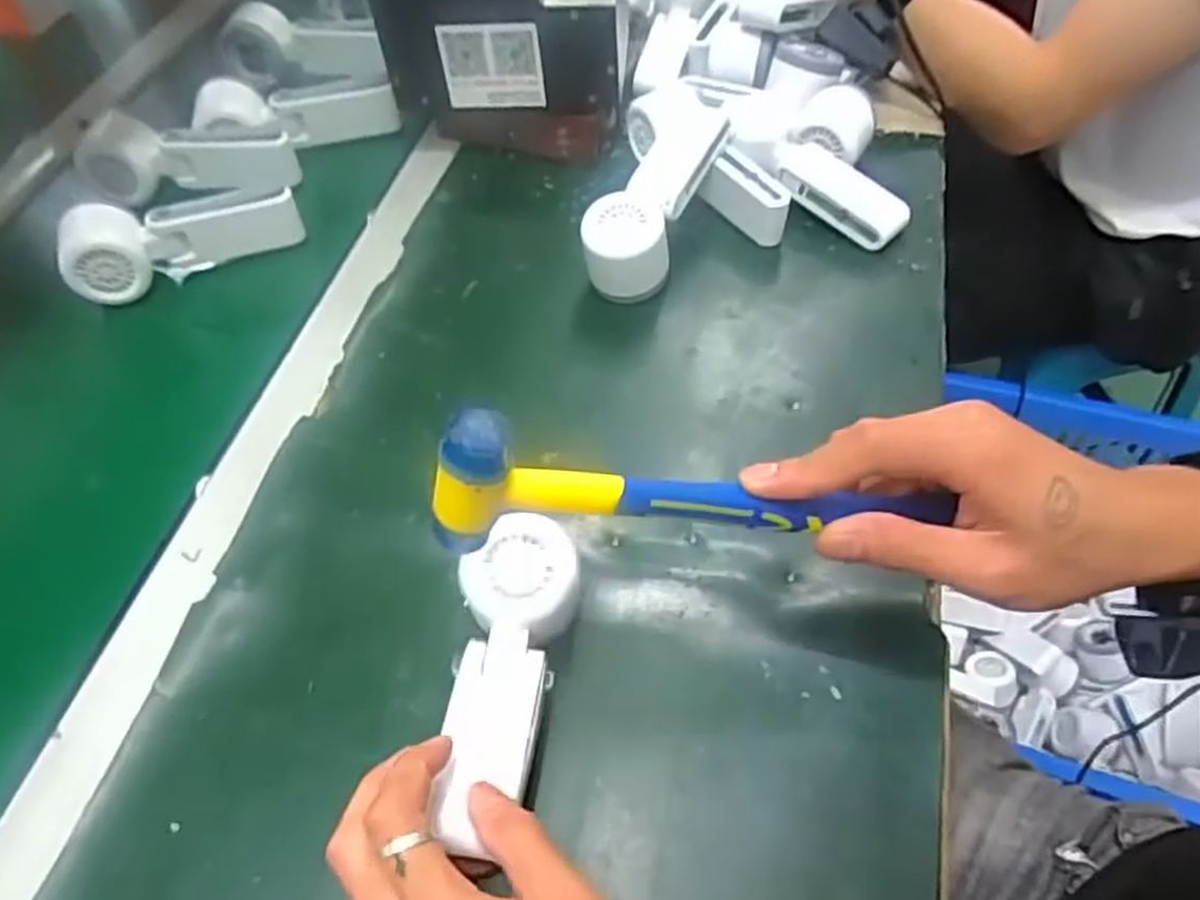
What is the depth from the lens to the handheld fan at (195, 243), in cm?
60.4
